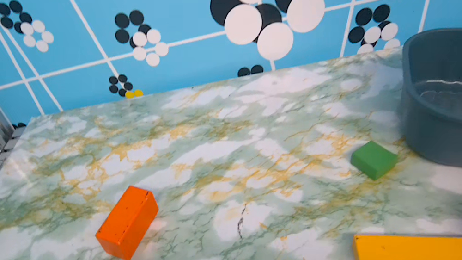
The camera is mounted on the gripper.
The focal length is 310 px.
Would a small pan to the left move the green block located at (x=373, y=158) closer to the edge of the picture?
Answer: Yes
Where would the yellow bar located at (x=422, y=257) land, top or bottom, once the image is given a quarter-turn counterclockwise?
Answer: Top
If you stood beside the camera facing the same way as the lens, which side is the green block located at (x=373, y=158) on, left or right?
Answer: Right
Is a rightward move in the image the correct choice for getting from the yellow bar located at (x=422, y=257) to the orange block located at (x=128, y=222)?
Answer: No
Compared with the green block located at (x=373, y=158), does the yellow bar located at (x=422, y=257) have more room between it and the photo's top edge?
Answer: Yes
